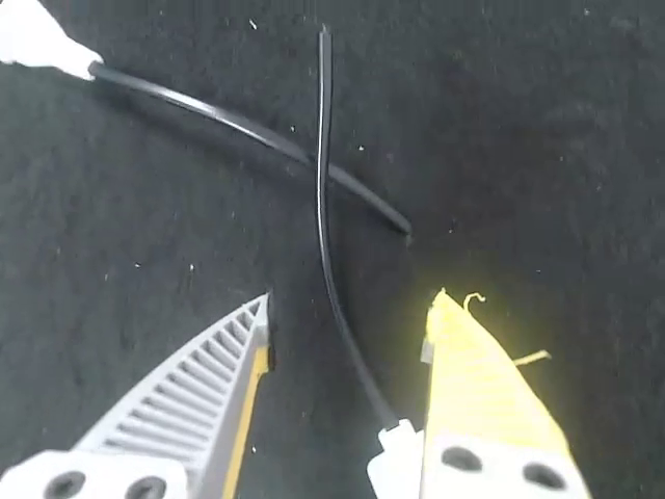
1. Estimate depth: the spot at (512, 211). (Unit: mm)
About 191mm.
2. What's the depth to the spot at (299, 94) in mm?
Its depth is about 189mm.
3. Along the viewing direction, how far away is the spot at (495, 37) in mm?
The spot at (495, 37) sits about 207mm away.
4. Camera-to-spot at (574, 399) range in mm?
Approximately 178mm.
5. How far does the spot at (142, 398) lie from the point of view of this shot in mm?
89mm.
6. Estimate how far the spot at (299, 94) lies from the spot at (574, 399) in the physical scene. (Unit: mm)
It's about 157mm.
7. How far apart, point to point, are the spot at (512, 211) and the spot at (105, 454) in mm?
That's roughly 167mm.
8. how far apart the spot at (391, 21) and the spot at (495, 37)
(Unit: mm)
They're about 47mm apart.
